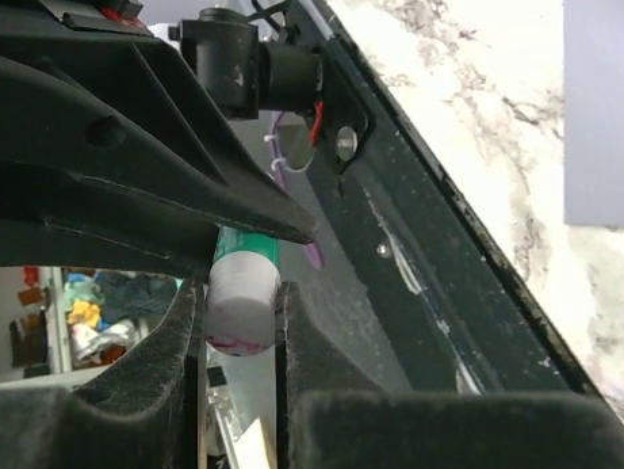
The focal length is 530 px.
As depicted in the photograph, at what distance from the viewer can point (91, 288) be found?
6.633ft

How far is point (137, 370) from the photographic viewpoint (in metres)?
0.083

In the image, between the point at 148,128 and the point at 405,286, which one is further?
the point at 405,286

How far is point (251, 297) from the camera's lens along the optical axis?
12.8cm

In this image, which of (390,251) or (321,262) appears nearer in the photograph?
(390,251)

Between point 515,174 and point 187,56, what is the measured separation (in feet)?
0.858

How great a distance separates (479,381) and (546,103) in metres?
0.186

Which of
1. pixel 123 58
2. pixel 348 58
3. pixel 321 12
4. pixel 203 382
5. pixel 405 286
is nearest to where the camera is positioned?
pixel 203 382

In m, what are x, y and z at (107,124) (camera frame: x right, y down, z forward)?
(-0.045, -0.024, 0.113)

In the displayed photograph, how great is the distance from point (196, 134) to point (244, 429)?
65.4 centimetres

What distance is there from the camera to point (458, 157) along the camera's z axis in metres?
0.375

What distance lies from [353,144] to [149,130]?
0.337 meters

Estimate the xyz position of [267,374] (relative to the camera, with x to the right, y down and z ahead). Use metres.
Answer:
(-0.056, 0.174, 0.663)

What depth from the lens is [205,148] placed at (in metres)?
0.147

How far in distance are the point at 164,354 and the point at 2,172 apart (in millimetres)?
65

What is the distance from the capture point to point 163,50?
15.7cm

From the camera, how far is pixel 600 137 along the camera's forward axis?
11.36 inches

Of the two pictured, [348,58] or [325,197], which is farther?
[325,197]

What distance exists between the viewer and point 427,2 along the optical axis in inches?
15.26

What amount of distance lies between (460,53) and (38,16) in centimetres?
30.7

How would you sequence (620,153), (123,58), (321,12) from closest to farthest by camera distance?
(123,58) < (620,153) < (321,12)

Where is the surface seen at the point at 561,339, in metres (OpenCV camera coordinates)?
(0.145, 0.061, 0.321)

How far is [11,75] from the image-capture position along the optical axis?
89 millimetres
